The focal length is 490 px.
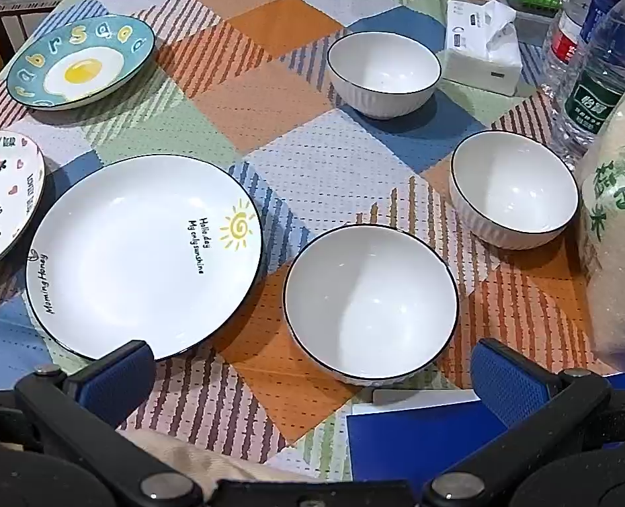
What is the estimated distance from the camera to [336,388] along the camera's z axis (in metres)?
0.35

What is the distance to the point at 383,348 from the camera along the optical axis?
1.174 feet

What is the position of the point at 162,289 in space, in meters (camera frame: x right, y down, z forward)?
(-0.120, 0.030, 0.381)

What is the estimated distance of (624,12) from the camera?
1.117 ft

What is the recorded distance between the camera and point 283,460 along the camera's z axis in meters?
0.32

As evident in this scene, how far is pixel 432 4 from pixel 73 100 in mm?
528

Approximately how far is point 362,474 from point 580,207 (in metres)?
0.28

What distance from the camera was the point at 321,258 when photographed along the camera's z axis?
1.165 feet

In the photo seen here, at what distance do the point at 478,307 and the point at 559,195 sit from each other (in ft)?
0.42

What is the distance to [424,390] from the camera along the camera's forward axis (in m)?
0.34

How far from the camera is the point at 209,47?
58.3 cm

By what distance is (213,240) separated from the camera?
40.7cm

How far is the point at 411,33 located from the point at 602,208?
40.2cm

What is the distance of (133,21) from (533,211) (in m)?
0.54

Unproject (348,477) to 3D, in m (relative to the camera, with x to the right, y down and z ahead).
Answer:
(0.025, 0.153, 0.311)

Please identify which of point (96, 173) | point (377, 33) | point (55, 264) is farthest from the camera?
point (377, 33)

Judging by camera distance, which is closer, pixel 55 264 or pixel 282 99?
pixel 55 264

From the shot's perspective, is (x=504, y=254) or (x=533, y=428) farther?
(x=504, y=254)

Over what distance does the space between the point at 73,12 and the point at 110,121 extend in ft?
1.04

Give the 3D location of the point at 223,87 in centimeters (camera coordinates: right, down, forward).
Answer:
(-10.2, -18.9, 53.6)

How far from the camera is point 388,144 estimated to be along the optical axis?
1.610ft

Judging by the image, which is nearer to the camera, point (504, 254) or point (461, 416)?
point (461, 416)

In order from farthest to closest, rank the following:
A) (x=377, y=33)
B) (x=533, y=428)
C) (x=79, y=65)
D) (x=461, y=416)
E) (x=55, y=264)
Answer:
(x=79, y=65)
(x=377, y=33)
(x=55, y=264)
(x=461, y=416)
(x=533, y=428)
